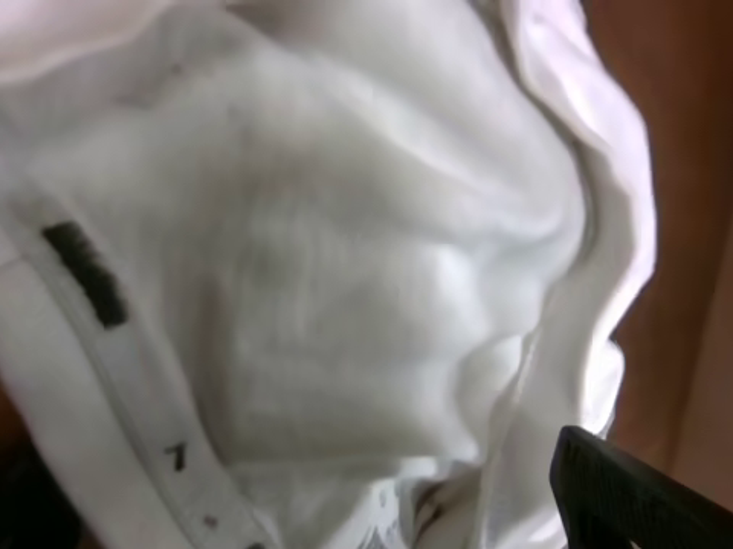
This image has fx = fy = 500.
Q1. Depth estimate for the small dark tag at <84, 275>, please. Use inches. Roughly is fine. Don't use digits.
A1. three inches

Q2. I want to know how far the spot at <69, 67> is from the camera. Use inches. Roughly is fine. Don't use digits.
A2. three inches

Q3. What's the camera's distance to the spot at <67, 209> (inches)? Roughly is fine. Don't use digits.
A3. three inches

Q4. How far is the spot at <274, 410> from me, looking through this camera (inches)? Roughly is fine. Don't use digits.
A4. four inches

